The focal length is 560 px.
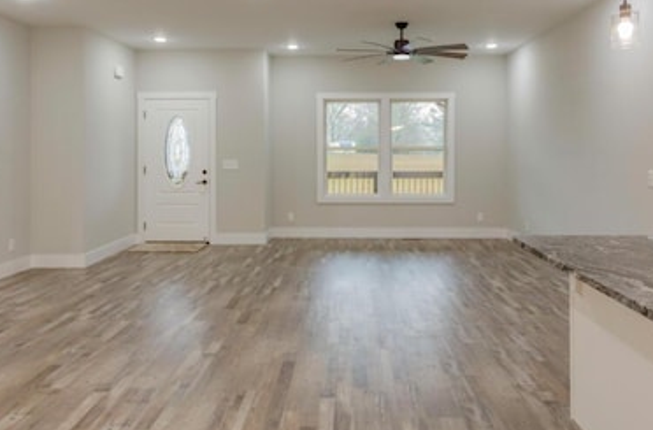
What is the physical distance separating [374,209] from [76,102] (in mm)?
4446

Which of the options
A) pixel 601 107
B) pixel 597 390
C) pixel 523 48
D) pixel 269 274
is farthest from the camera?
pixel 523 48

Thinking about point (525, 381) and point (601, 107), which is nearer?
point (525, 381)

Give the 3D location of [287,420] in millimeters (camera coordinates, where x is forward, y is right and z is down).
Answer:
(2896, -197, 1007)

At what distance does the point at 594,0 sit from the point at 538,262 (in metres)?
3.04

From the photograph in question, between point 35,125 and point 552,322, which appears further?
point 35,125

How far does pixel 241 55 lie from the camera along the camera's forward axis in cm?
781

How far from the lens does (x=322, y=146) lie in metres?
8.49

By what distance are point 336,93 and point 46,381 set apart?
6027 mm

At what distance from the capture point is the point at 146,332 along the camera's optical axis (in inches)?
167

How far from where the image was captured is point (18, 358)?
3737 millimetres

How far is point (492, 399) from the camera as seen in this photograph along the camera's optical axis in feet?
10.2

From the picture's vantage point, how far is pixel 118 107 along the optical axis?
24.2 ft

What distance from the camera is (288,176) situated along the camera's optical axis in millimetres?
8597

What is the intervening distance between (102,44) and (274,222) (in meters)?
3.51

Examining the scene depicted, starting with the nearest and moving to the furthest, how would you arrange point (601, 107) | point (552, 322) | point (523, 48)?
point (552, 322), point (601, 107), point (523, 48)

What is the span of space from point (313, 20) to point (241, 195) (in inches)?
117

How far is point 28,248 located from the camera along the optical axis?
21.3 ft

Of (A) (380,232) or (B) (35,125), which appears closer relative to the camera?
(B) (35,125)

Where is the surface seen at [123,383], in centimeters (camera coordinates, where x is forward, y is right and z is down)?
(334, -117, 96)

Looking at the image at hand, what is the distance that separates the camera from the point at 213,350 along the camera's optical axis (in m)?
3.89

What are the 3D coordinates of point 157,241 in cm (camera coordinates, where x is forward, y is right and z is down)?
(816, -244, 36)

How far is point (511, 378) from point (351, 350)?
103cm
